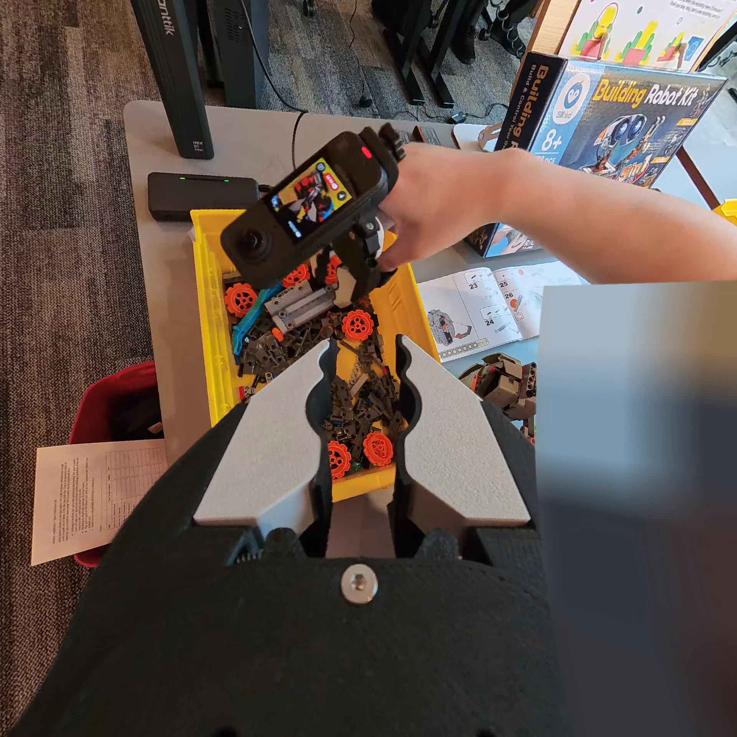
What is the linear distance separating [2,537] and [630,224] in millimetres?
1352

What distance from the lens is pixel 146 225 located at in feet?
1.25

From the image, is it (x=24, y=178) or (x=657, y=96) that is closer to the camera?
(x=657, y=96)

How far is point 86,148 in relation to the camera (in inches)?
44.92

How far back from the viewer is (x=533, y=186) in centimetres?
23.3

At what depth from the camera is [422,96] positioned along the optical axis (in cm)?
168.0

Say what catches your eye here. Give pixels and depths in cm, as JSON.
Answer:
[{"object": "worktop", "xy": [175, 303], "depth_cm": 36.1}, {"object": "yellow bin", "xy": [215, 351], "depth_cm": 27.6}]

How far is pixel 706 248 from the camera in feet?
0.79

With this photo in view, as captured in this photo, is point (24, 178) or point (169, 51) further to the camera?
point (24, 178)

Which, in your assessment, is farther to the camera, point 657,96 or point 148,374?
point 148,374

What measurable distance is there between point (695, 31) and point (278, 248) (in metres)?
0.69

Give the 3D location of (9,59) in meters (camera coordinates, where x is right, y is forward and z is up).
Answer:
(-1.358, 1.169, 1.169)

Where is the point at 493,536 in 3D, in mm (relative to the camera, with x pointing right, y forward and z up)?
(25, 61, -33)

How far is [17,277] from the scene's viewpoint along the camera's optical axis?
95.7 cm

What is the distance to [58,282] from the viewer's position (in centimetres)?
98.3

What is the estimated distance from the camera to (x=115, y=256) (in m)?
1.05

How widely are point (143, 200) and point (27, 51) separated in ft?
5.47

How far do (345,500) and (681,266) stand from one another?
370 mm
